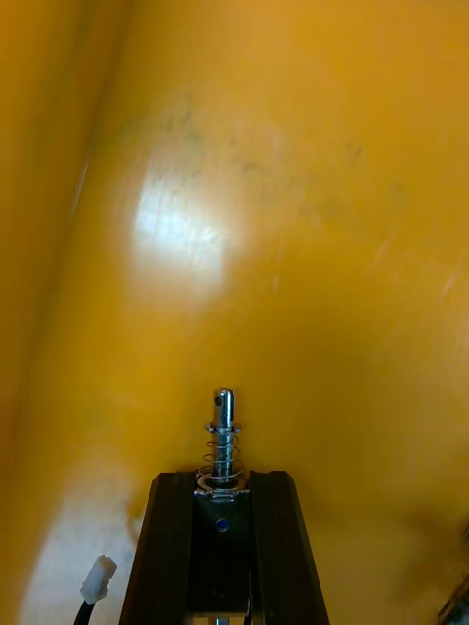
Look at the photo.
camera to the surface at [61, 199] distance pls
Measure in millimetres. Format: JSON -> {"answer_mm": 103}
Tell me how far into the scene the surface at [31, 489] sits, measured from the camera. Measure in millimetres. Format: JSON -> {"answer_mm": 109}
From this vantage point, how far off is the surface at [439, 407] (millimetres)? Format: JSON -> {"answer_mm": 104}
What is the Euclidean distance between the surface at [31, 489] and the surface at [439, 407] (millimetres)? Format: JSON -> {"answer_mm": 117}
